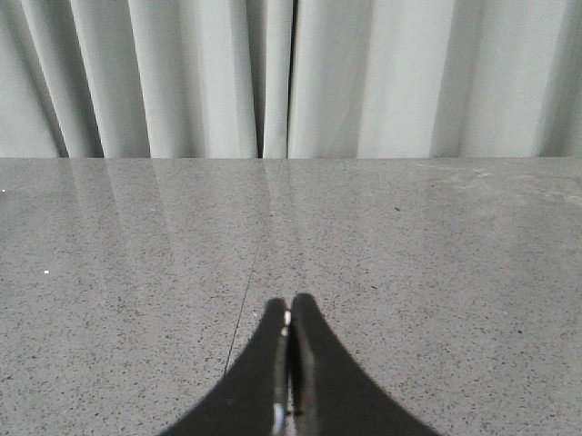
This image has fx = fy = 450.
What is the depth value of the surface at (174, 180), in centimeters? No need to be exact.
Roughly 69 centimeters.
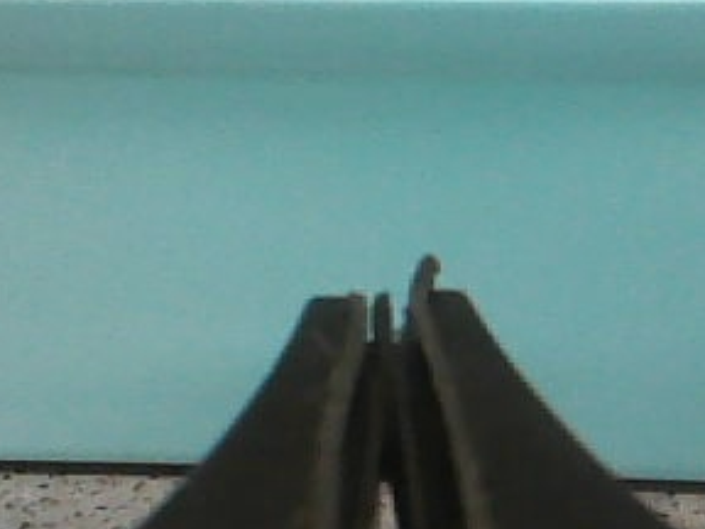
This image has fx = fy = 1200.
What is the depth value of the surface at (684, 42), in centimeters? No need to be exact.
Roughly 18 centimeters.
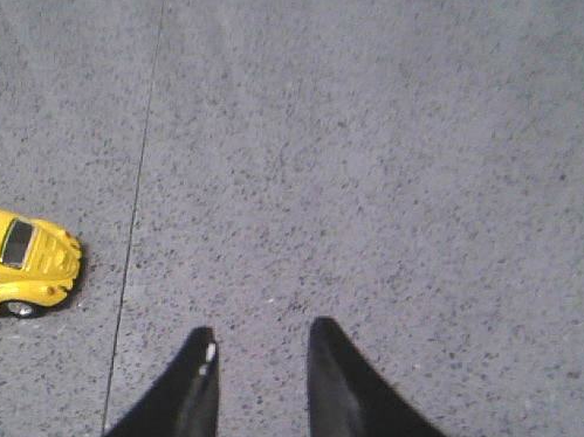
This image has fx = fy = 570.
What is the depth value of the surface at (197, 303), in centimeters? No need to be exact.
Roughly 28 centimeters.
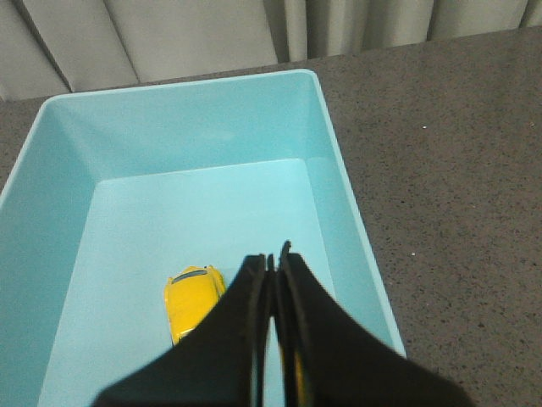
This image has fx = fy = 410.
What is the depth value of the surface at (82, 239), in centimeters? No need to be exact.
Roughly 38 centimeters.
